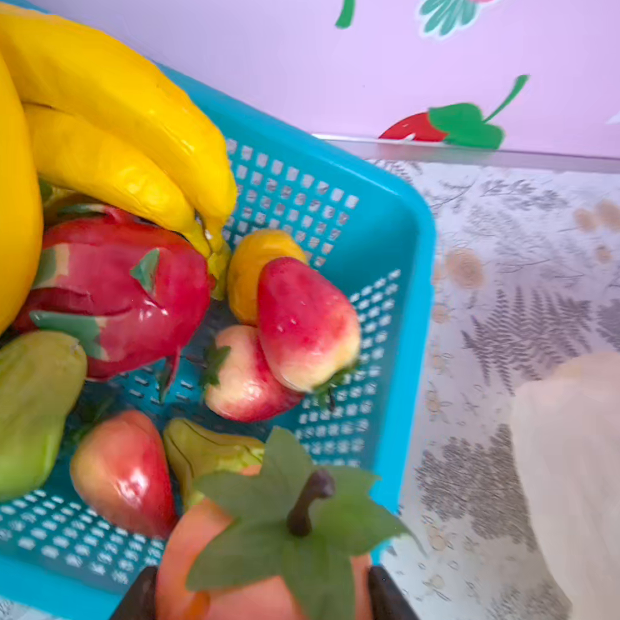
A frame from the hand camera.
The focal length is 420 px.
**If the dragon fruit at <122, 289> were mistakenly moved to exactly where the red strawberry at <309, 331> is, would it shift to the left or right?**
right

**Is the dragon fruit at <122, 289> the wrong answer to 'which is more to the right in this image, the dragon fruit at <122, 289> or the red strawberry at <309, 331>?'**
yes

